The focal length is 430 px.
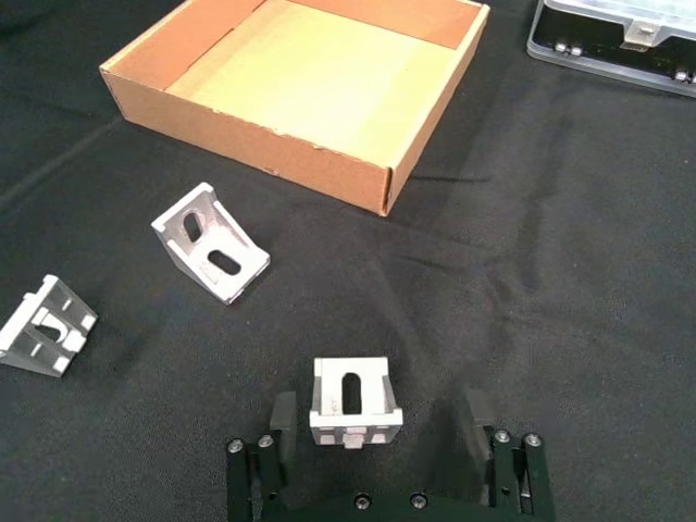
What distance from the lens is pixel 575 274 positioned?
0.248m

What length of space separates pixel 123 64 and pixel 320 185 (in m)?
0.152

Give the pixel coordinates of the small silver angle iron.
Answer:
(355,398)

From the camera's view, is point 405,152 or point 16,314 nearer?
point 16,314

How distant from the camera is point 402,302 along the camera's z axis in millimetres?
233

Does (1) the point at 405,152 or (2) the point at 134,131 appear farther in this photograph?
(2) the point at 134,131

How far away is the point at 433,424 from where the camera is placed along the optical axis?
0.199 m

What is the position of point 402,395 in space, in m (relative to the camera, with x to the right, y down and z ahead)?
(0.027, 0.064, 0.206)

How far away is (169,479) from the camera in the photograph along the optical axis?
18.2 cm

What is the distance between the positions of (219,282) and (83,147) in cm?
14.9

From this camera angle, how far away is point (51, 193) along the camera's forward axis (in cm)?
26.1

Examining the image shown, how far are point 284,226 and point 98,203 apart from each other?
4.52 inches

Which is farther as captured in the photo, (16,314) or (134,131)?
(134,131)

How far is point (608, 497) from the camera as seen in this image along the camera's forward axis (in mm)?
187

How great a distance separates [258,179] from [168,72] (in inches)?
4.76

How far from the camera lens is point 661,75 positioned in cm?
34.1

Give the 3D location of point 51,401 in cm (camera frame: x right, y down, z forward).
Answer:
(-13.6, 6.5, 19.6)

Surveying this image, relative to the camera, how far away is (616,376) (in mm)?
216
